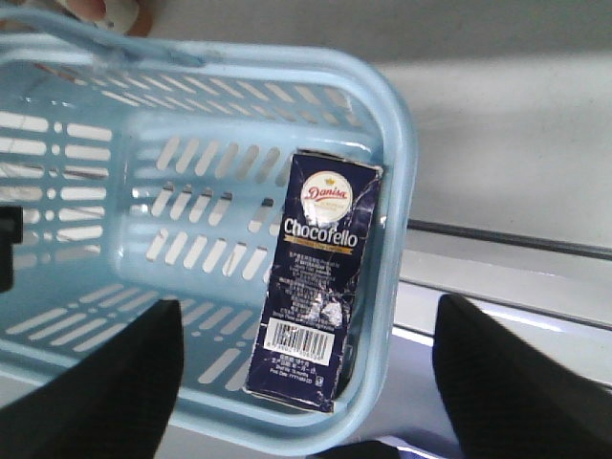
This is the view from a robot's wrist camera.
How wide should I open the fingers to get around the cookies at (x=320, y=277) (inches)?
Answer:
1.5 in.
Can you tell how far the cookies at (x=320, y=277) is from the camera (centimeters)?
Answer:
20.7 cm.
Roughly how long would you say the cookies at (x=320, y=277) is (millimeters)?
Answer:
113 mm.
